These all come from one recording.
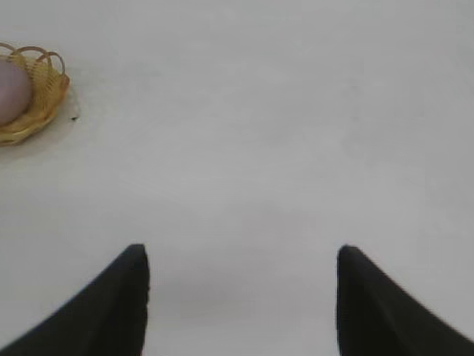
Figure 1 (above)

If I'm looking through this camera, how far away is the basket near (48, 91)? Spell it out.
Forty-seven centimetres.
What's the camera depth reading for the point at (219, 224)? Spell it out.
Forty centimetres.
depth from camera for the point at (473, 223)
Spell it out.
Forty centimetres.
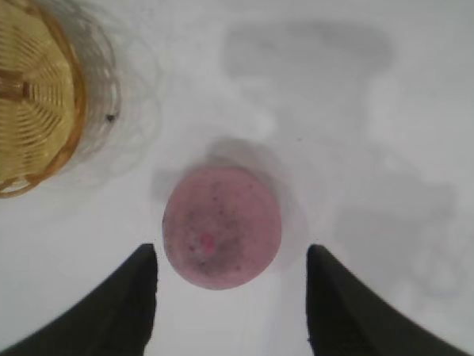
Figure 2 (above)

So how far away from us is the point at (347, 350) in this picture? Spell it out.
Nine centimetres.
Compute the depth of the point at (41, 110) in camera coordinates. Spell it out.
Twenty-three centimetres.
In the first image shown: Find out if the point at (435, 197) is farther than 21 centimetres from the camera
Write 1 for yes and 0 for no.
1
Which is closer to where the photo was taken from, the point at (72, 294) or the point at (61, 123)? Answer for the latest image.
The point at (61, 123).
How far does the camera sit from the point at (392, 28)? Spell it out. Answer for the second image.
Twenty-one centimetres.
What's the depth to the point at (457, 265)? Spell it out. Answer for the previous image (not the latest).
Thirty-seven centimetres.
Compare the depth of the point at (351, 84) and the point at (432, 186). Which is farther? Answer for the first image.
The point at (351, 84).
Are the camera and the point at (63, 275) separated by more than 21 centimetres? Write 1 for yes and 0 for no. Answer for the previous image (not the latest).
1
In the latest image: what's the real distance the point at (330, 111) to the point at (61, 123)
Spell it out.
Fifteen centimetres.
